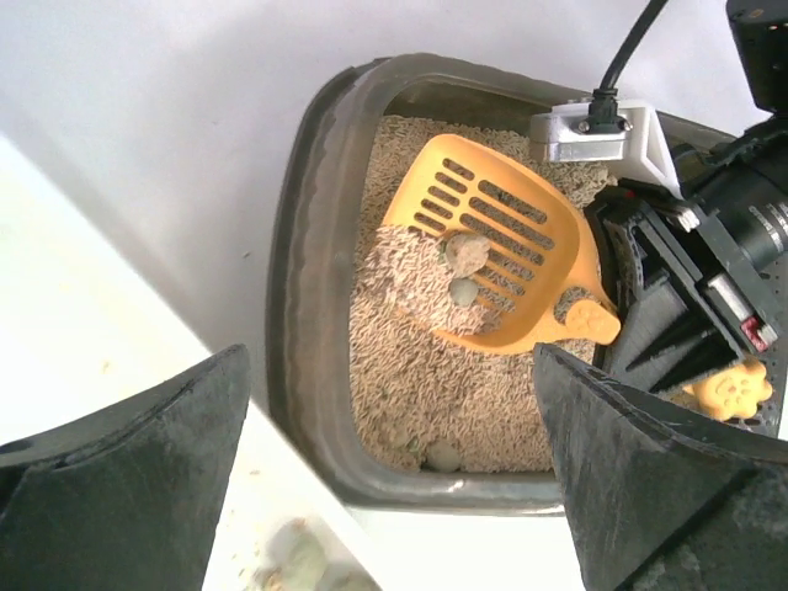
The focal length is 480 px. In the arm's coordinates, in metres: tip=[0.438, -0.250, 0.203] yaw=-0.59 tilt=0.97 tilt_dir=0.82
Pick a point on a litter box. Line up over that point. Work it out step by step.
Litter box: pixel (310, 282)
Spot straight below the gripper: (356, 349)
Offset right in the image ≈ -0.020 m
Offset up in the image ≈ 0.031 m
Image right, in the arm's axes = (cos(yaw), sin(yaw)) = (cos(-0.59), sin(-0.59)) = (0.831, -0.556)
Image up, in the arm's axes = (-sin(yaw), cos(yaw)) = (0.556, 0.831)
Move = offset right × image right + offset up × image up = -0.020 × (0.831, -0.556) + 0.031 × (0.556, 0.831) = (0.001, 0.037) m
Goal = tip + move = (0.438, -0.250) + (0.001, 0.037) = (0.439, -0.213) m
Distance to move = √(0.001² + 0.037²) = 0.037 m
Lined up already (within 0.02 m)? 0.037 ≥ 0.02, so no
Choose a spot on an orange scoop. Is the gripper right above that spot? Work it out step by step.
Orange scoop: pixel (461, 185)
Spot straight below the gripper: (356, 349)
Offset right in the image ≈ 0.067 m
Offset up in the image ≈ 0.093 m
Image right, in the arm's axes = (cos(yaw), sin(yaw)) = (cos(-0.59), sin(-0.59)) = (0.831, -0.556)
Image up, in the arm's axes = (-sin(yaw), cos(yaw)) = (0.556, 0.831)
Move = offset right × image right + offset up × image up = 0.067 × (0.831, -0.556) + 0.093 × (0.556, 0.831) = (0.107, 0.040) m
Goal = tip + move = (0.438, -0.250) + (0.107, 0.040) = (0.545, -0.210) m
Distance to move = √(0.107² + 0.040²) = 0.114 m
Lined up (within 0.02 m)? 0.114 ≥ 0.02, so no
